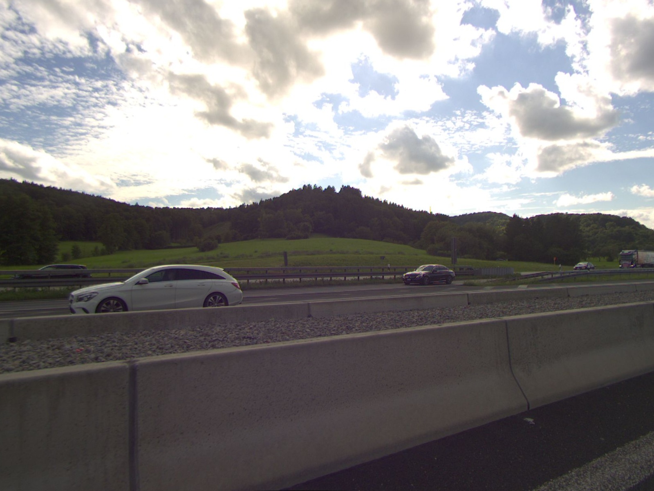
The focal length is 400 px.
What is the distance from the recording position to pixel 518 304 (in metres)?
7.00

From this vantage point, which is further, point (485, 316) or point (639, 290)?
point (639, 290)

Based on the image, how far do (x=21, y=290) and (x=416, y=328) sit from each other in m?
19.4

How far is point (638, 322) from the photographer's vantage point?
5887 mm

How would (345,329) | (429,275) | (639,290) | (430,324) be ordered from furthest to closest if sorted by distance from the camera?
(429,275) → (639,290) → (430,324) → (345,329)

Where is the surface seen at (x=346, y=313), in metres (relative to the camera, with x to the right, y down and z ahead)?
(0.27, 0.94, 5.85)

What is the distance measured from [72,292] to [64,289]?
0.33m

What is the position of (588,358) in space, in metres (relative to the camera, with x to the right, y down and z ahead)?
(3.05, 1.28, 4.90)

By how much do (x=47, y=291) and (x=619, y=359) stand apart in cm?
2072

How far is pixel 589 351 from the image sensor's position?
4989 millimetres

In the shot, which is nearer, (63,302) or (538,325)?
(538,325)

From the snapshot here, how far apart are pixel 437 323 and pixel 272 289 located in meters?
7.98

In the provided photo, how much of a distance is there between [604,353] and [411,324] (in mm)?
2439

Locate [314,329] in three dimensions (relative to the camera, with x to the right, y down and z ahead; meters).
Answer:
(-0.14, 0.89, 4.46)

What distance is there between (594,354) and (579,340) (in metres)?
0.34

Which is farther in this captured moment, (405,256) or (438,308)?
(405,256)

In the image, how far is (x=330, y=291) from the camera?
1980cm

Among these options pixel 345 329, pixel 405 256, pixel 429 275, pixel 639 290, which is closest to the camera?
pixel 345 329

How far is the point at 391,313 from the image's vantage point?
5.86 m

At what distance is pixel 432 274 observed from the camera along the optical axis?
30.0m

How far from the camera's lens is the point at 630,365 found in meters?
5.28

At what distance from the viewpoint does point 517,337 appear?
4.26 meters

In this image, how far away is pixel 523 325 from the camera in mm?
4336
